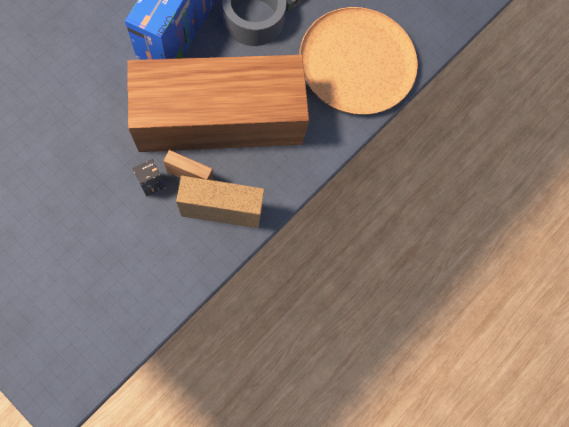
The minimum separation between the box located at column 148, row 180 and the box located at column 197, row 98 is 0.035m.
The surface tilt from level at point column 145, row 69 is 0°.
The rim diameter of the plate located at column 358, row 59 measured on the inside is 0.193m.
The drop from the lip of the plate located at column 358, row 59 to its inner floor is 0.013m.
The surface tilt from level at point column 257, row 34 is 89°.
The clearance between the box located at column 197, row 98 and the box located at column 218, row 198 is 0.069m.
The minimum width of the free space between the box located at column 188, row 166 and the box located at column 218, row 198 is 0.009m.
